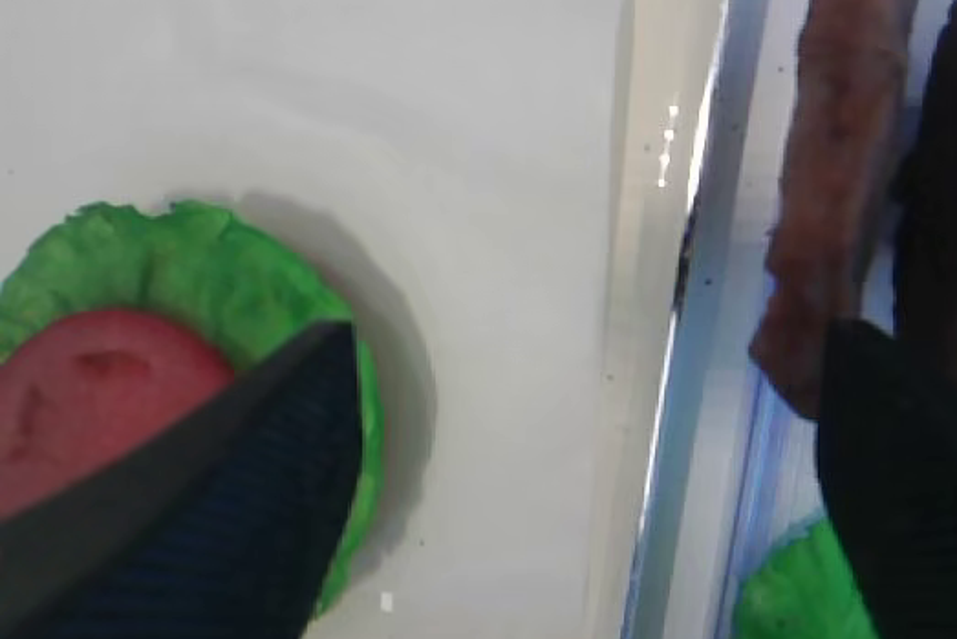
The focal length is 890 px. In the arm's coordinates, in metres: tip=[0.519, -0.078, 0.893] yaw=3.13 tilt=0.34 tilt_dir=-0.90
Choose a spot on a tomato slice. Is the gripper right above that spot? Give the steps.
Tomato slice: at (103, 378)
Spot straight below the gripper: (675, 246)
Gap right in the picture ~ -0.141 m
Gap up in the picture ~ -0.035 m
Picture right, in the arm's axes = (cos(yaw), sin(yaw)) = (cos(3.13), sin(3.13)) = (-1.000, 0.012)
Picture up, in the arm's axes = (-sin(yaw), cos(yaw)) = (-0.012, -1.000)
Move = gap right * picture right + gap up * picture up = -0.141 * (-1.000, 0.012) + (-0.035) * (-0.012, -1.000) = (0.141, 0.033) m
Target = tip + move = (0.519, -0.078) + (0.141, 0.033) = (0.660, -0.045) m
Length of the move = sqrt(0.141**2 + 0.033**2) = 0.145 m
Lined up (within 0.02 m)? 0.145 >= 0.02, so no
